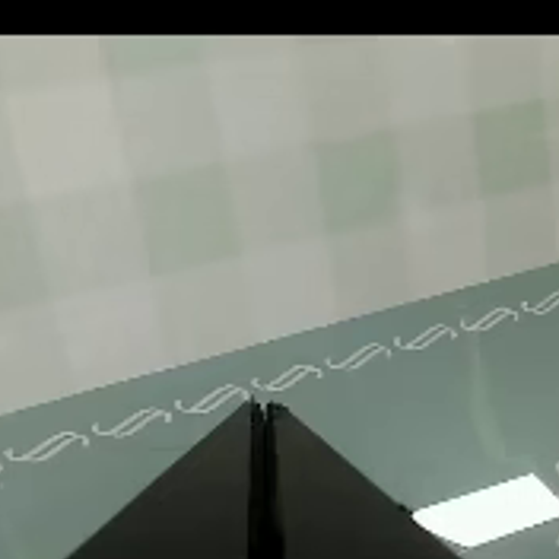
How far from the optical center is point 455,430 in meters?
0.367

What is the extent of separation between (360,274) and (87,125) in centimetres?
13.2

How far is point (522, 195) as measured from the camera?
1.193 ft

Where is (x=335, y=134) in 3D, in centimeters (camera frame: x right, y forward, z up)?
(2.4, 32.8, 6.2)

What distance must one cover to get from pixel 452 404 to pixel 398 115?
13.8cm

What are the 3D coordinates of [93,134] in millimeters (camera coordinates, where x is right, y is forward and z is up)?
(-71, 295, 55)

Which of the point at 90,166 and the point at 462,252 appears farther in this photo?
the point at 462,252

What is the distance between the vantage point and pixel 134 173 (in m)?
0.302

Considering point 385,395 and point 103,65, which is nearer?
point 103,65

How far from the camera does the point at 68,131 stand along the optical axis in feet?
0.957

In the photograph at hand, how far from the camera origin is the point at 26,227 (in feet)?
0.954

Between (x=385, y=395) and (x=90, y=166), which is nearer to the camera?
(x=90, y=166)

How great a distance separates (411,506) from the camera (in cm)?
36.5

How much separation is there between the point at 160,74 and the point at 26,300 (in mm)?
102

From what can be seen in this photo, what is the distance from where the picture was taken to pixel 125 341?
1.012 feet

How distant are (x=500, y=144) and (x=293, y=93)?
4.08 inches

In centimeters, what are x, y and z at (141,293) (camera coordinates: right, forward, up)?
(-5.6, 30.8, -0.6)

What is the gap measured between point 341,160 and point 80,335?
5.18 inches

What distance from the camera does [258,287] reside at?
0.325 m

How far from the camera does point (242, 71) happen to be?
1.022ft
